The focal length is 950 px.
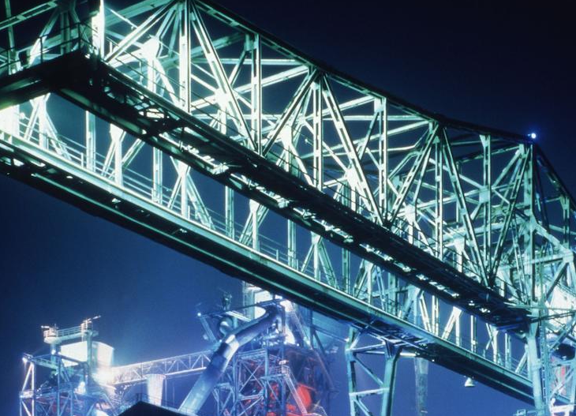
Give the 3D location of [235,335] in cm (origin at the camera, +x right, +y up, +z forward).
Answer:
(-343, -832, 6254)

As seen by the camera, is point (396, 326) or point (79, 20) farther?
point (396, 326)

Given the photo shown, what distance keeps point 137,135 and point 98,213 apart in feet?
9.51

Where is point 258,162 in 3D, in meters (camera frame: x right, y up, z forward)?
(-0.74, 1.15, 23.90)

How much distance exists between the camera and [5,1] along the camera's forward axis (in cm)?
2133

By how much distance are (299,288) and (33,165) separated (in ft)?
34.6

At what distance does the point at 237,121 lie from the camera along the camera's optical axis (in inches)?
931

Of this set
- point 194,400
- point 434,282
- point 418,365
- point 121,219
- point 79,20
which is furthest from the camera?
point 418,365

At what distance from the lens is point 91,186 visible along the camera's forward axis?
23308mm

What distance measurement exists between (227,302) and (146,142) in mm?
43580

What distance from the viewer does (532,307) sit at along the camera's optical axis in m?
36.4

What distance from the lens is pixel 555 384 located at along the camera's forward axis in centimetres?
3761

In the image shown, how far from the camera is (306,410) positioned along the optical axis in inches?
2562

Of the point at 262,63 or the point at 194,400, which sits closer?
the point at 262,63

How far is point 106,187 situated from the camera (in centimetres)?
2350

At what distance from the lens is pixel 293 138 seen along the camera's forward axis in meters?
28.2

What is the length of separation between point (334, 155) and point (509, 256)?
11.7 meters

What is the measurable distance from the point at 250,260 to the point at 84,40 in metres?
9.45

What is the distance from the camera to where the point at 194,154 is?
930 inches

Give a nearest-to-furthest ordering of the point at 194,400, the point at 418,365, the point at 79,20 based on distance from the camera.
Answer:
the point at 79,20 → the point at 194,400 → the point at 418,365

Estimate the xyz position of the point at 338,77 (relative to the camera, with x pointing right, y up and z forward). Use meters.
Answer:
(1.48, 3.78, 27.63)

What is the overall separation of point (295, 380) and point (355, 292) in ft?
99.6
